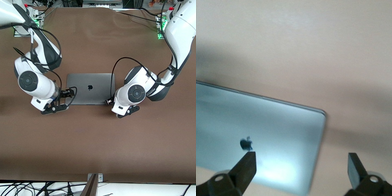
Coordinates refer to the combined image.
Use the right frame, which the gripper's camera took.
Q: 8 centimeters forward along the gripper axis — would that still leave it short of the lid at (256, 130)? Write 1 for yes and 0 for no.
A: 1
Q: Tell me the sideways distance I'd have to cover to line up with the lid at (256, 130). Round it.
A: left 11 centimeters
